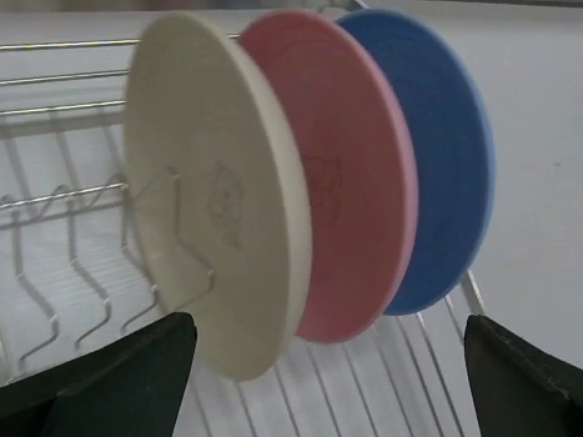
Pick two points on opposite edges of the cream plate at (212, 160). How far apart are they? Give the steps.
Real size ≈ 18.1 cm
Opposite edges: (189, 15), (248, 379)
Size in pixels = √((248 − 189)² + (379 − 15)²) = 369 px
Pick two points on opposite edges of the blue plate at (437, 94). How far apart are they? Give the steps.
Real size ≈ 16.3 cm
Opposite edges: (403, 15), (450, 290)
Size in pixels = √((450 − 403)² + (290 − 15)²) = 279 px
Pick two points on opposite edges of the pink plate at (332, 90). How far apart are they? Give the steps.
Real size ≈ 16.7 cm
Opposite edges: (310, 13), (371, 323)
Size in pixels = √((371 − 310)² + (323 − 13)²) = 316 px
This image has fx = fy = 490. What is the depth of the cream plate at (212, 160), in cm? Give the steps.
Depth = focal length × real size ÷ size in pixels = 490 × 18.1 ÷ 369 = 24.0 cm
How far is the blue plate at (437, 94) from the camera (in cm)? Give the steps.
Depth = focal length × real size ÷ size in pixels = 490 × 16.3 ÷ 279 = 28.6 cm
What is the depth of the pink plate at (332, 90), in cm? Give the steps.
Depth = focal length × real size ÷ size in pixels = 490 × 16.7 ÷ 316 = 25.9 cm
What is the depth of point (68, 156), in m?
0.35
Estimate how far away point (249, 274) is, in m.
0.25
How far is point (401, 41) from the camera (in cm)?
29.0
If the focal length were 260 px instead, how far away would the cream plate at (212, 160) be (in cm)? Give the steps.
Depth = focal length × real size ÷ size in pixels = 260 × 18.1 ÷ 369 = 12.8 cm
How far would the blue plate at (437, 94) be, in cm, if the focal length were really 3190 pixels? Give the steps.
Depth = focal length × real size ÷ size in pixels = 3190 × 16.3 ÷ 279 = 186.4 cm
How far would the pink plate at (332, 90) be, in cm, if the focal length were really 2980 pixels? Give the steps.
Depth = focal length × real size ÷ size in pixels = 2980 × 16.7 ÷ 316 = 157.5 cm
